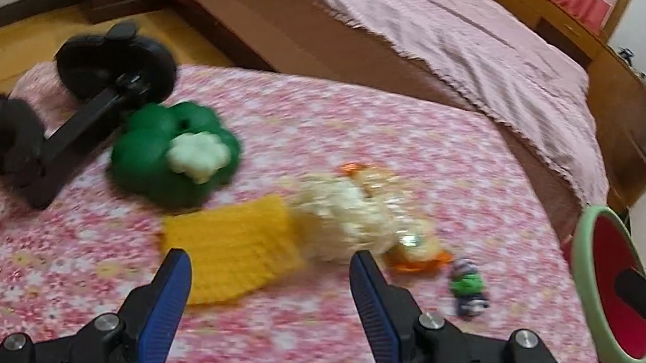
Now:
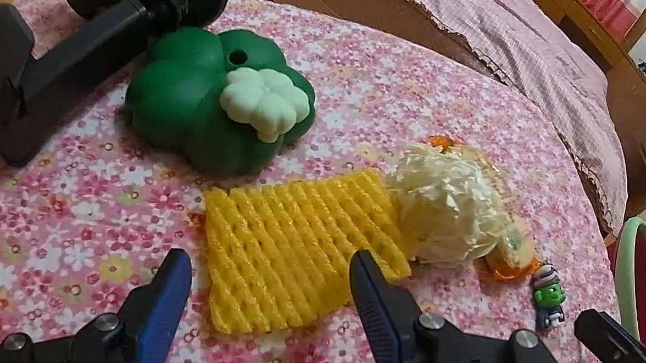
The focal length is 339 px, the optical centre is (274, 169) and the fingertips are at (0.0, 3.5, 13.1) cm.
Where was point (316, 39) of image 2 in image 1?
[254, 97]
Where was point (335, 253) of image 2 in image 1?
[249, 254]
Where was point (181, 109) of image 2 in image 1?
[145, 165]
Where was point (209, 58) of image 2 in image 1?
[164, 126]
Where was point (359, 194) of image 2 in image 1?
[265, 213]
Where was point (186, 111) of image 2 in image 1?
[149, 166]
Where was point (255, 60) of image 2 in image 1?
[195, 125]
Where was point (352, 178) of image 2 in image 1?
[263, 203]
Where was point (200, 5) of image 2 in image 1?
[158, 87]
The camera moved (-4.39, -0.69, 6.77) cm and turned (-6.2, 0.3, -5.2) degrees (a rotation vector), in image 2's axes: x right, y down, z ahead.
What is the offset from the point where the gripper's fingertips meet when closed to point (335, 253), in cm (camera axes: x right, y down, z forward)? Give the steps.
In image 1: (249, 254)
Lens distortion: small
With the camera's turn undone = (249, 254) rotated by (6.2, -0.3, 5.2) degrees = (242, 213)
Parallax in x = 242 - 335 = -93 px
Pixels from centre = 242 - 274 = -32 px
Depth = (focal length × move right - pixels from centre × move ahead) / parallax = (339 × (-4.39) - (-32) × 6.77) / (-93) = (-1488.21 - (-216.64)) / (-93) = -1271.57 / (-93) = 13.7 cm
Right of the camera = (x - centre x) × depth / focal length = (335 - 274) × 13.7 / 339 = 2.5 cm
Down from the camera = (y - centre y) × depth / focal length = (253 - 169) × 13.7 / 339 = 3.4 cm
From the fingertips = (right, down, depth) - fingertips = (2.5, 3.4, 13.7) - (0.0, 3.5, 13.1) = (2.5, -0.1, 0.6) cm
Is that point where the fingertips would close? maybe
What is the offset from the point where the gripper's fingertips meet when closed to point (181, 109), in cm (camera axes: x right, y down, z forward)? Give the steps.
In image 1: (145, 165)
Lens distortion: too large to triangulate
Estimated depth ≈ 13.9 cm
Right of the camera ≈ -4.0 cm
Down from the camera ≈ -2.6 cm
From the fingertips = (right, down, depth) - fingertips = (-4.0, -2.6, 13.9) - (0.0, 3.5, 13.1) = (-4.0, -6.1, 0.8) cm
Is that point where the fingertips would close? no
